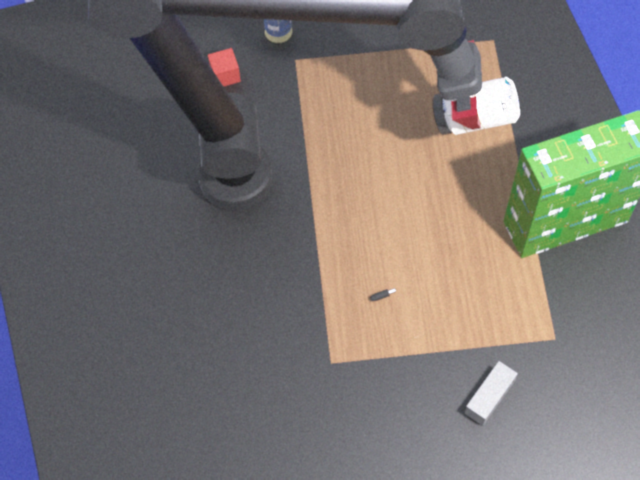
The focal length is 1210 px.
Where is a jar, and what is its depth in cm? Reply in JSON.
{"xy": [489, 104], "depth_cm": 163.7}
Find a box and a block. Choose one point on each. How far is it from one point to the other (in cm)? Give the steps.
Box: pixel (575, 185), depth ≈ 156.2 cm
Block: pixel (491, 393), depth ≈ 160.3 cm
Difference in the image plane ≈ 29.2 cm
Depth difference = 160.3 - 156.2 = 4.1 cm
Distance = √(difference in the image plane² + depth difference²) = √(29.2² + 4.1²) = 29.5 cm
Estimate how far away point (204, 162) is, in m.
1.647
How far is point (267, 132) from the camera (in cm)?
182.3
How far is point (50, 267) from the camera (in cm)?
173.1
